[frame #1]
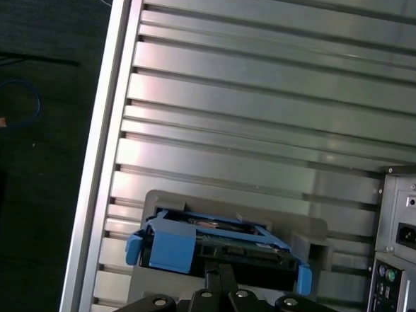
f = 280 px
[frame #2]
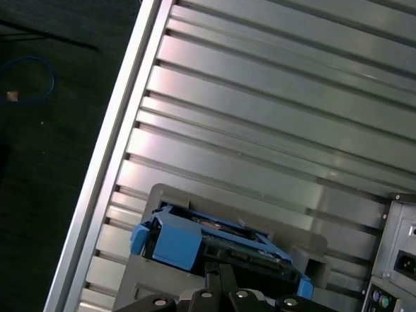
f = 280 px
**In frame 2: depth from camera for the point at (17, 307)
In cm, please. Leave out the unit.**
108.2

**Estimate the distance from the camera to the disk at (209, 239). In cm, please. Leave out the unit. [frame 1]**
19.0

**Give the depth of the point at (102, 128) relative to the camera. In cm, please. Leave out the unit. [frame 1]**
33.3

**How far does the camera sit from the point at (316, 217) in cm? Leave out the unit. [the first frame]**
33.6

